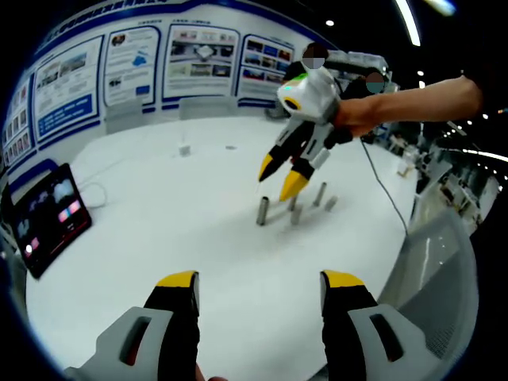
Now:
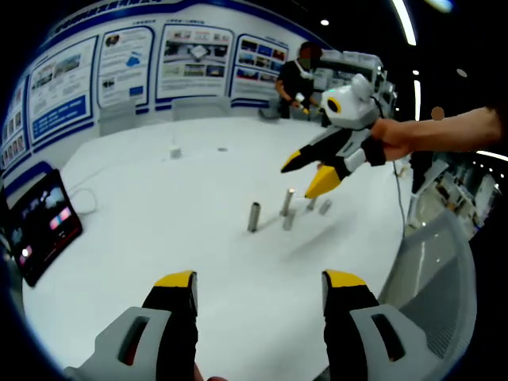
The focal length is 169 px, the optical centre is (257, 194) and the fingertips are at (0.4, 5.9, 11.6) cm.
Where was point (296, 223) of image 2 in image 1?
[303, 218]
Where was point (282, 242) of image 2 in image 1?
[289, 236]
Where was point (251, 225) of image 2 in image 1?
[260, 218]
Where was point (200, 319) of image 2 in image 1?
[201, 319]
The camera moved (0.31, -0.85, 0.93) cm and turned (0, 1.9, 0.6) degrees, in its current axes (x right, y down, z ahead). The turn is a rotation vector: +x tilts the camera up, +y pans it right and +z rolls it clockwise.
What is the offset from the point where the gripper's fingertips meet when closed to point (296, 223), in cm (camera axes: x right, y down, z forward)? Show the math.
In image 1: (303, 218)
Lens distortion: small
With the camera's turn undone = (303, 218) rotated by (0, -1.9, -0.6) degrees = (297, 217)
Shift in y = 217 − 223 = -6 px, too small to triangulate
Depth ≈ 31.7 cm
Right of the camera ≈ 7.6 cm
Down from the camera ≈ 5.6 cm
Offset = (right, down, depth) − fingertips = (7.6, 5.6, 31.7) − (0.4, 5.9, 11.6) = (7.2, -0.3, 20.1) cm
Would closing now pinch that exact spot? no
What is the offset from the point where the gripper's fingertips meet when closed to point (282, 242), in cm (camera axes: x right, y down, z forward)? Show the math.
In image 1: (289, 236)
Lens distortion: small
With the camera's turn undone = (289, 236) rotated by (0, -1.9, -0.6) degrees = (284, 235)
Shift in y = 235 − 242 = -7 px, too small to triangulate
Depth ≈ 27.4 cm
Right of the camera ≈ 4.4 cm
Down from the camera ≈ 8.1 cm
Offset = (right, down, depth) − fingertips = (4.4, 8.1, 27.4) − (0.4, 5.9, 11.6) = (4.0, 2.2, 15.8) cm
Would closing now pinch that exact spot? no
